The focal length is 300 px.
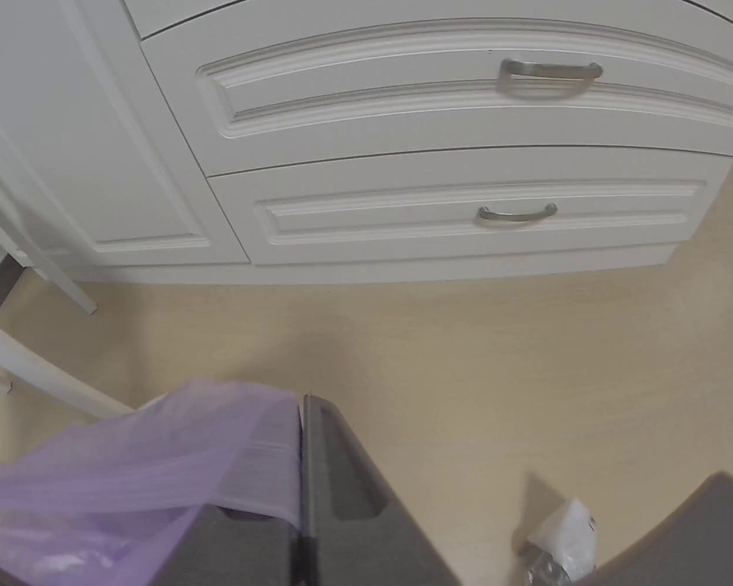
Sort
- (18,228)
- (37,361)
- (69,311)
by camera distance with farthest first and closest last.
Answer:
(69,311) → (18,228) → (37,361)

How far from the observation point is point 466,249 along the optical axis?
1.450ft

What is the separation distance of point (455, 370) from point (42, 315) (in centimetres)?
98.5

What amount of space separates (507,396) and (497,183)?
28.3cm

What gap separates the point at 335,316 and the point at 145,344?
37.7 centimetres

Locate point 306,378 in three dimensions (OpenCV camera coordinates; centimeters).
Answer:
(-8.8, 13.1, 45.3)

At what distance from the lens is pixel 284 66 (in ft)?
0.731

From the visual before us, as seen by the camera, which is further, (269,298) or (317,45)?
(269,298)

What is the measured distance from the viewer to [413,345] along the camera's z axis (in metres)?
0.472

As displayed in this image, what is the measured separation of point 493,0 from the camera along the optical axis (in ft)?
0.588

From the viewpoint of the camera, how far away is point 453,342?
0.470m

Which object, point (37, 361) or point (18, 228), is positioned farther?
point (18, 228)

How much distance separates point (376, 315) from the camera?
50.4 centimetres

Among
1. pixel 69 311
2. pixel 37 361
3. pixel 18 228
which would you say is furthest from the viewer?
pixel 69 311

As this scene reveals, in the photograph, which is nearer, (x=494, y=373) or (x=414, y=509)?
(x=414, y=509)

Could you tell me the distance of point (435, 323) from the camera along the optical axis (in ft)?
1.603

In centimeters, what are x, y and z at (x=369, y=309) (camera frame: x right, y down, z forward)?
(0.6, 2.7, 51.1)

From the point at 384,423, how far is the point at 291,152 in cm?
36.6

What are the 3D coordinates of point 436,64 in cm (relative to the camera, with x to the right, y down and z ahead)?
(7.3, -19.8, 22.8)

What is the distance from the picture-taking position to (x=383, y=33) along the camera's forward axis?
0.669 feet

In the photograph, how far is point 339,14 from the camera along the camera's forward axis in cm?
18.8

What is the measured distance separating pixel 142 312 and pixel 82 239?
19.9 centimetres

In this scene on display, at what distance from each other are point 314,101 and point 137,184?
0.939 ft
